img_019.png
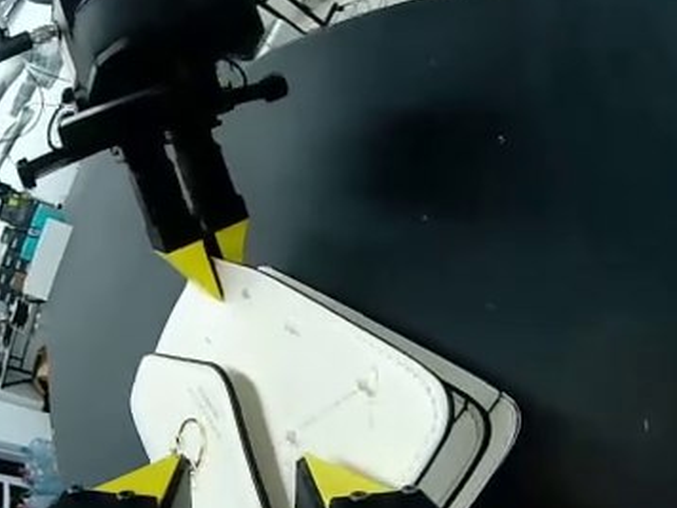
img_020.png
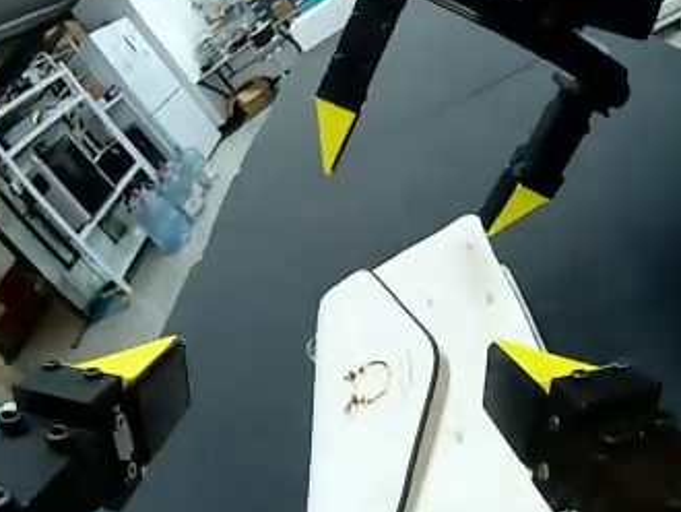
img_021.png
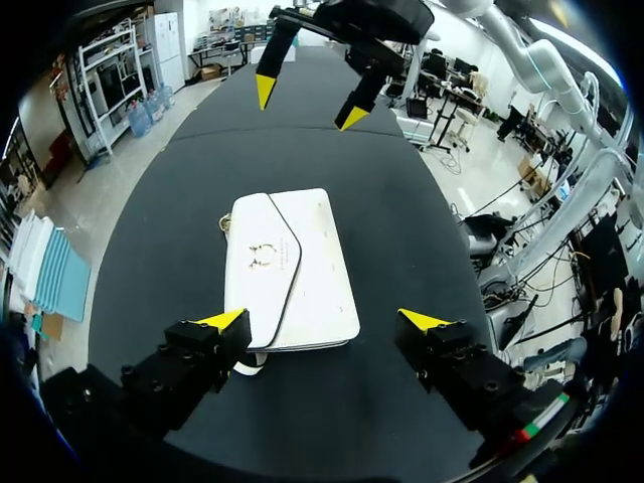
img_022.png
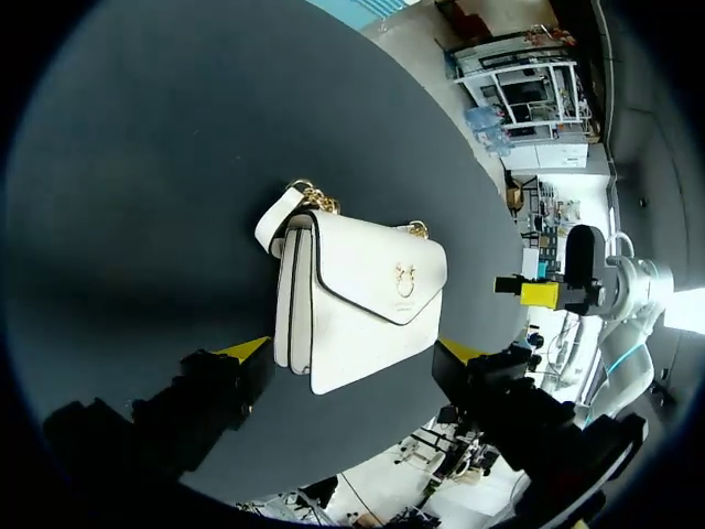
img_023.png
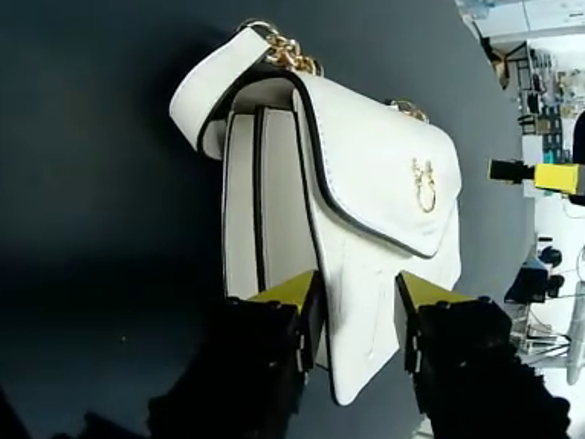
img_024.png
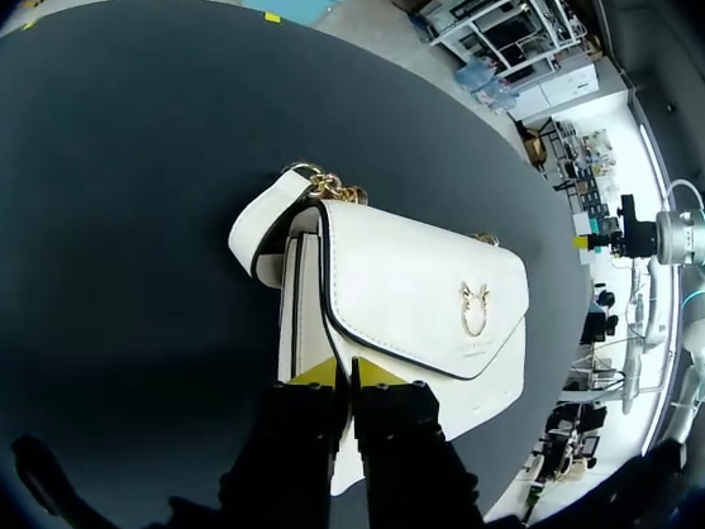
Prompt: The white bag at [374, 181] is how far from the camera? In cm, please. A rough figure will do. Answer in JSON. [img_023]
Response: {"estimate_cm": 13}

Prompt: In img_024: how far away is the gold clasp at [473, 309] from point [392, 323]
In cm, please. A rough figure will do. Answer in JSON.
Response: {"estimate_cm": 6}

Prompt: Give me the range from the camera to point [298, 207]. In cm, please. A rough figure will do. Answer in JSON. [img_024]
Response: {"estimate_cm": 12}

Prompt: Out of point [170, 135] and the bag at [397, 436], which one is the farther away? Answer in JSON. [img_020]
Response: {"estimate": "point [170, 135]"}

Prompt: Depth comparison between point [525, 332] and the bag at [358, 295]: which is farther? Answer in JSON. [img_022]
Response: {"estimate": "point [525, 332]"}

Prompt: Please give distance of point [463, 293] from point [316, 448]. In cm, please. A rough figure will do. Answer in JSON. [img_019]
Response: {"estimate_cm": 9}

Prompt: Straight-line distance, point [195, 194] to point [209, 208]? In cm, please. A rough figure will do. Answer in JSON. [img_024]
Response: {"estimate_cm": 1}

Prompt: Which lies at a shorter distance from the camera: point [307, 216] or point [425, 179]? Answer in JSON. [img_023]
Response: {"estimate": "point [307, 216]"}

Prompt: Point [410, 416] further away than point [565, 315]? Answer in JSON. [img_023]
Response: {"estimate": false}

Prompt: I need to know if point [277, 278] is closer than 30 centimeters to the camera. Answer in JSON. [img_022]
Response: {"estimate": true}

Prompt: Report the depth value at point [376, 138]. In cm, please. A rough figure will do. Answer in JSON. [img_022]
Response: {"estimate_cm": 26}

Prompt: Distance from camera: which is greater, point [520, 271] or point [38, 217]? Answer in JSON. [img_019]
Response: {"estimate": "point [38, 217]"}

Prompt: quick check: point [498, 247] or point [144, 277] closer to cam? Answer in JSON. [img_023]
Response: {"estimate": "point [144, 277]"}

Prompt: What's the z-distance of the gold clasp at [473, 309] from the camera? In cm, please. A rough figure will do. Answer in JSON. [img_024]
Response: {"estimate_cm": 15}

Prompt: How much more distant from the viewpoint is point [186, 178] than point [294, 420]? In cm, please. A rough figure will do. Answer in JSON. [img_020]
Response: {"estimate_cm": 308}

